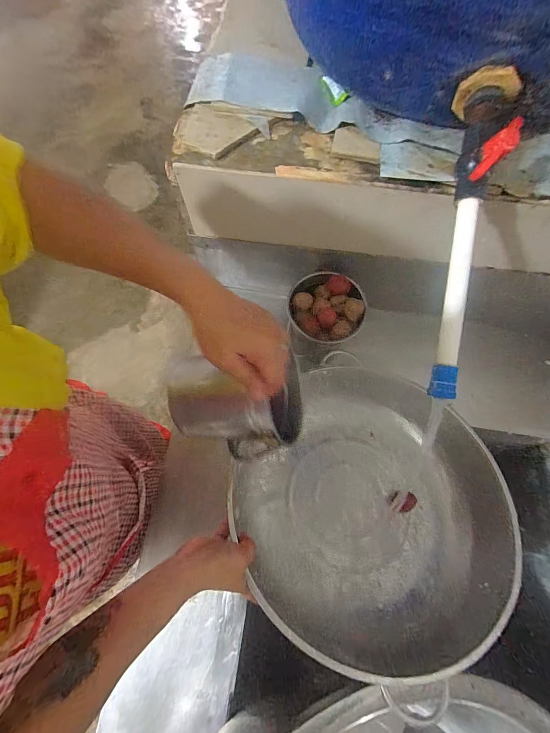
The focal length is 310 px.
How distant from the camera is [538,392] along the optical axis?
0.626 m

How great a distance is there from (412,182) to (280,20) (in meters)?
0.334

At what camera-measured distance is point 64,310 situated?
1.565 metres

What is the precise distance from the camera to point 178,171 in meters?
0.424

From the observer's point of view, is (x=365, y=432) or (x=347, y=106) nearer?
(x=347, y=106)

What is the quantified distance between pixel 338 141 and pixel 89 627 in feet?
2.041

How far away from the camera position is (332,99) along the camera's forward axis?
1.446 feet

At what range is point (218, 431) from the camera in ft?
1.252

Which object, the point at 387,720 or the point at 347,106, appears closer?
the point at 347,106

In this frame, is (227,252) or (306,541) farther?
(227,252)

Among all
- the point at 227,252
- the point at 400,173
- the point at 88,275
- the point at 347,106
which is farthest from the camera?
the point at 88,275

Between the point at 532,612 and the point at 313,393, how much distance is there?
22.42 inches

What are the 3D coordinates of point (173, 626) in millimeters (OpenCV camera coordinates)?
(-161, 413, 493)

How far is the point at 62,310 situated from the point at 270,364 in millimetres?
1687

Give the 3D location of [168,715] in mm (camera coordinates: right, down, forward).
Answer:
(-157, 513, 457)

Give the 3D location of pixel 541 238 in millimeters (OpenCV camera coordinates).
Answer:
(375, -180, 438)

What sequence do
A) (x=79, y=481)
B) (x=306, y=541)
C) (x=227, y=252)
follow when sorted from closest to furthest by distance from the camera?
(x=79, y=481) < (x=306, y=541) < (x=227, y=252)

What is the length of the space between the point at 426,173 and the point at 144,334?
147.9 cm

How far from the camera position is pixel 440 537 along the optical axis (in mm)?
488

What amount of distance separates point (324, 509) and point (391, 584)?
0.456 ft

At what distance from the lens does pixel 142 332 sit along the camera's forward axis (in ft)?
5.214

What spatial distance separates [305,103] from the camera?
1.391 ft

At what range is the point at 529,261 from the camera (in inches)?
18.90
